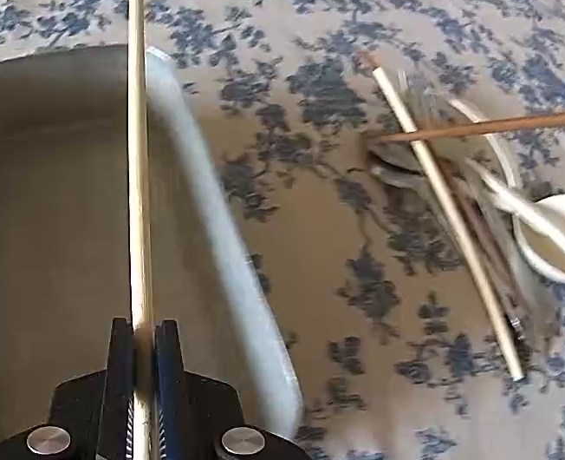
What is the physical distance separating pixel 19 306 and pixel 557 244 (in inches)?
11.31

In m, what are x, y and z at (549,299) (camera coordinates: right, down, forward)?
(0.161, 0.041, 0.287)

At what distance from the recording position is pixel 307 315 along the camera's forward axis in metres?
0.25

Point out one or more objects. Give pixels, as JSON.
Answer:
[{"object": "pale chopstick", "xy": [139, 169]}, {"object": "brown chopstick", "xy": [554, 121]}]

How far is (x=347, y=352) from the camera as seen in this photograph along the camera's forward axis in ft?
0.79

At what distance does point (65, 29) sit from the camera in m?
0.33

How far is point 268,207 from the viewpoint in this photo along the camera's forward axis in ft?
0.92

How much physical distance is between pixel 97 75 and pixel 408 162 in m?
0.18

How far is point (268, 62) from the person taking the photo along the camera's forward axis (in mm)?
349

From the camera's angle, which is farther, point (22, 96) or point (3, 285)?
point (22, 96)

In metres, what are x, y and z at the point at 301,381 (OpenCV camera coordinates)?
(0.011, 0.066, 0.230)

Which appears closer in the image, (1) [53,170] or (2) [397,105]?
(1) [53,170]

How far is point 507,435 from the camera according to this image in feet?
0.77

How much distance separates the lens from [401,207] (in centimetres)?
29.9

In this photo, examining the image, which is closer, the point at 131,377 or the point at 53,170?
the point at 131,377

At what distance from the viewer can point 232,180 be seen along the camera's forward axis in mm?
284

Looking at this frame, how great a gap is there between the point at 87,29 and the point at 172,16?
63 millimetres

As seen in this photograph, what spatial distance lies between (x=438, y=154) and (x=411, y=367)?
127mm
